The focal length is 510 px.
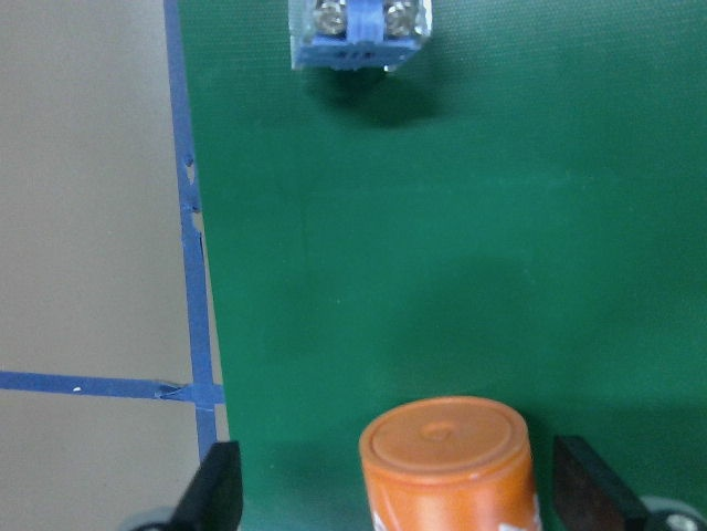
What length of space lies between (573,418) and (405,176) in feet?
0.296

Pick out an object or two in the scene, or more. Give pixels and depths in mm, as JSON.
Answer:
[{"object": "orange cylinder", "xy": [447, 444], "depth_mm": 142}]

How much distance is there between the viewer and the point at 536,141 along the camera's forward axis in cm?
14.8

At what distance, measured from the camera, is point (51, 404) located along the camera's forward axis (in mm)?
262

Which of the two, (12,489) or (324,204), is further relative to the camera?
(12,489)

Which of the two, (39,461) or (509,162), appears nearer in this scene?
(509,162)

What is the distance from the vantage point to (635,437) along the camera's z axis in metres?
0.155

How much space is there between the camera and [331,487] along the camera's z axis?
172 mm

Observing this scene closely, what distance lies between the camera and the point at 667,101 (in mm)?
142

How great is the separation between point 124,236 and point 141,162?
1.42 inches

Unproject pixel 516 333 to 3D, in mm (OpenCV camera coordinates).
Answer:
(48, 22, 155)

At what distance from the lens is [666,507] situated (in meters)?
0.156

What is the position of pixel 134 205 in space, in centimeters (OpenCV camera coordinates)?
(-10.5, -2.6, 23.6)

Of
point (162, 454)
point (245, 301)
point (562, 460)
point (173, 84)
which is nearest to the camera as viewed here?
point (562, 460)

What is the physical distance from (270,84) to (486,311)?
0.313ft

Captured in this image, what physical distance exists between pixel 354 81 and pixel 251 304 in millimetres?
77

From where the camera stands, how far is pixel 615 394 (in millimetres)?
154

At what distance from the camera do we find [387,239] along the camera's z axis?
0.158 meters
